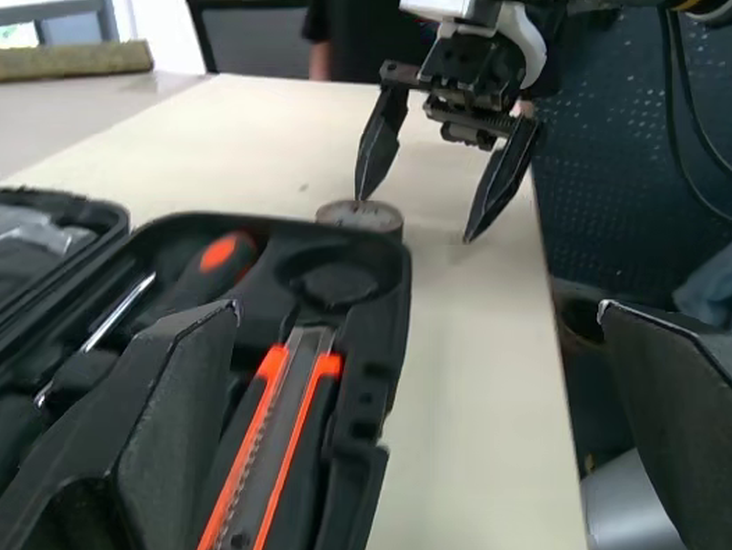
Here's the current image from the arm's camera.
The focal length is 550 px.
How much farther into the scene does the spot at pixel [66, 346] lie than the spot at pixel [653, 347], in centimetres? Digits only.
Answer:
12.2
How much farther into the scene does the spot at pixel [380, 478] lie than the spot at pixel [710, 522], in centimetres? Digits only.
Answer:
8.4
How much farther into the scene does the spot at pixel [496, 7] lie than the spot at pixel [29, 334], in centimetres? Digits only.
Answer:
5.9
